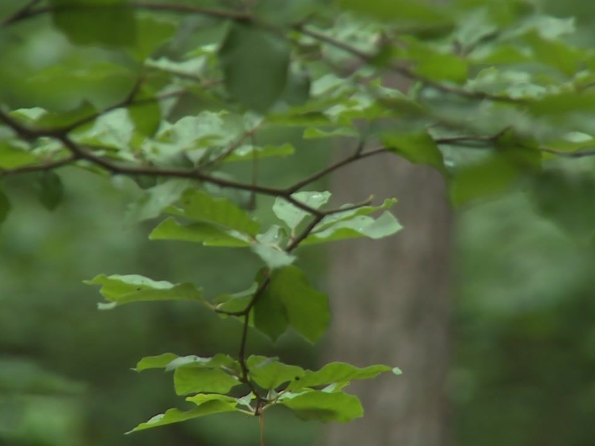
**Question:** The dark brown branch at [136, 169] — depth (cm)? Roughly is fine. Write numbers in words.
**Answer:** ninety-two centimetres

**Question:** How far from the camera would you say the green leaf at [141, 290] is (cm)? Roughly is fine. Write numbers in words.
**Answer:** ninety-two centimetres

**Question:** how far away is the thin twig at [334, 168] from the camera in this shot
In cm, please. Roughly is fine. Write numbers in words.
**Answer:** ninety-four centimetres

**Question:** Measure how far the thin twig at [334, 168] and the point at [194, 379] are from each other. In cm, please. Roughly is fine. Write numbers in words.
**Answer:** nineteen centimetres

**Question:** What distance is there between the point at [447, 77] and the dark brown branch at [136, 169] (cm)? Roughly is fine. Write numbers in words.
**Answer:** twenty-two centimetres

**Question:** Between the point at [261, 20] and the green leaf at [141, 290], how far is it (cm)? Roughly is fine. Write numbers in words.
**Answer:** twenty-two centimetres

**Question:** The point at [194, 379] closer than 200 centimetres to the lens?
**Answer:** yes

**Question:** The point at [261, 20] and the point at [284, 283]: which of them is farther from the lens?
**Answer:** the point at [284, 283]

